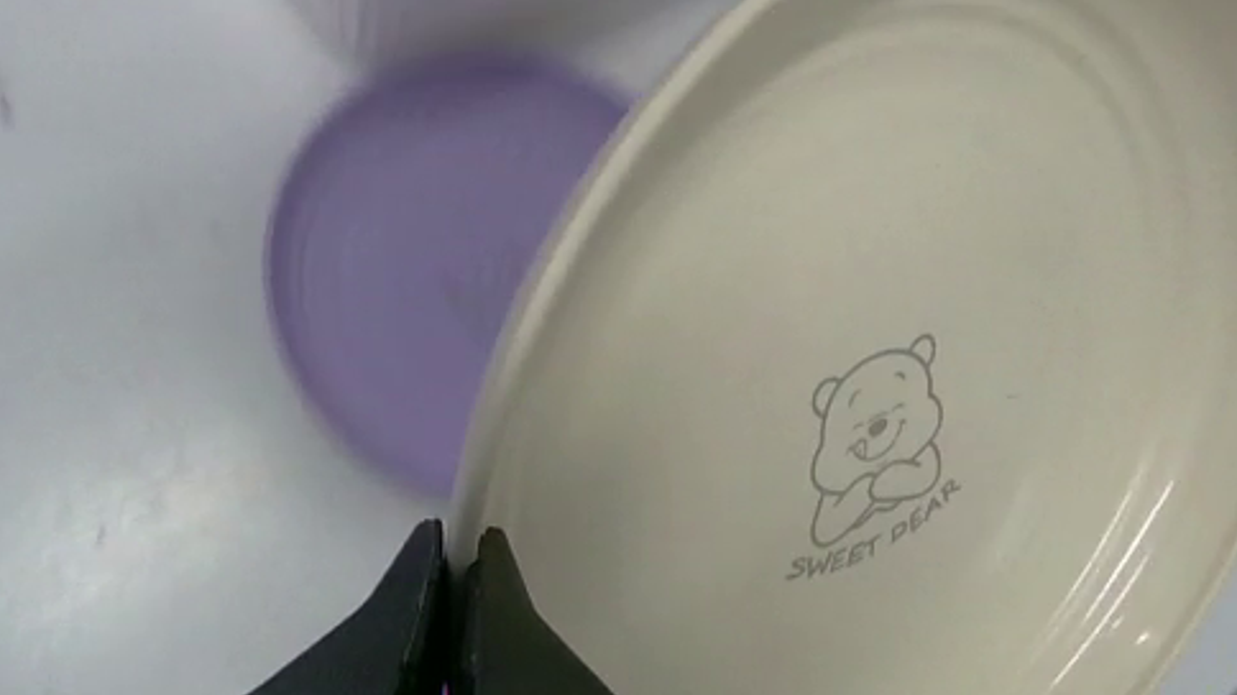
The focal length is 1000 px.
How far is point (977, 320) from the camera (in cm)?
18.2
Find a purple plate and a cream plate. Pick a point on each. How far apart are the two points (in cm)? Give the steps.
Purple plate: at (417, 208), depth: about 44.1 cm
Cream plate: at (883, 420), depth: about 18.3 cm
Difference in the image plane: about 14.3 cm
Depth difference = 44.1 - 18.3 = 25.8 cm
Straight-line distance = sqrt(difference in the image plane^2 + depth difference^2) = sqrt(14.3^2 + 25.8^2) = 29.5 cm
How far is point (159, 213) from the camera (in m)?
0.419
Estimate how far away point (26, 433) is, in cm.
39.6
